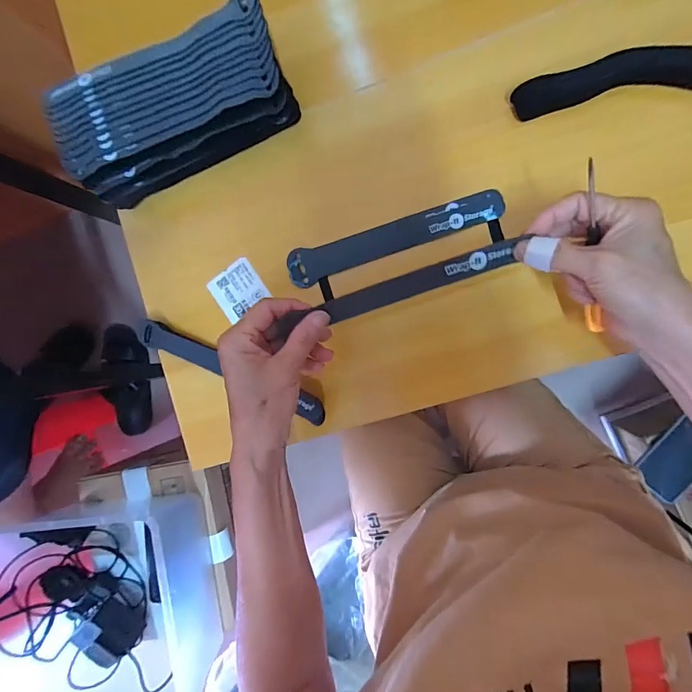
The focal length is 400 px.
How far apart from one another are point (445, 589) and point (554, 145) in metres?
0.396

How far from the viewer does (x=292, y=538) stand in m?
0.306

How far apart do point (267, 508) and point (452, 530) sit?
0.186 metres

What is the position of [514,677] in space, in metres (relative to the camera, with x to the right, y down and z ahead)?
(0.090, 0.175, 0.207)

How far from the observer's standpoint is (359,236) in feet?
1.234

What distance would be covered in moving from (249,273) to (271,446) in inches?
7.31

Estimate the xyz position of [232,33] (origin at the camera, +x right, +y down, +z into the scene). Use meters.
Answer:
(-0.090, -0.251, 0.324)

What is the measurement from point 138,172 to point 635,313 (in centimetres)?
41.4

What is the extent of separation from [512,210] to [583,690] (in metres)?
0.327

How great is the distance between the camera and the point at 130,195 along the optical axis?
1.258ft

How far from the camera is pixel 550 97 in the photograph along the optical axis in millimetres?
334

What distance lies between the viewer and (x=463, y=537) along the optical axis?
36.0 cm

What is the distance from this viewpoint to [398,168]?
36.3 cm

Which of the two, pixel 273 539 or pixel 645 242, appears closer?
pixel 645 242

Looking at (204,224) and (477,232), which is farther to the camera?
(204,224)

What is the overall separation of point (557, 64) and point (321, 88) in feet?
0.684

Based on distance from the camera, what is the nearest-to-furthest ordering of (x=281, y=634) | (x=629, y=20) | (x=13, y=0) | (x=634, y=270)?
1. (x=634, y=270)
2. (x=281, y=634)
3. (x=629, y=20)
4. (x=13, y=0)

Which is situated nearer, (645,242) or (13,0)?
(645,242)

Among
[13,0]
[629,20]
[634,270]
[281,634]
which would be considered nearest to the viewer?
[634,270]

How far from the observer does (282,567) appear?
0.293 meters

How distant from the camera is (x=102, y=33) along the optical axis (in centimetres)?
42.1

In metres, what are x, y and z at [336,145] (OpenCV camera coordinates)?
(-0.009, -0.189, 0.378)

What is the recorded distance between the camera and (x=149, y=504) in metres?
0.651
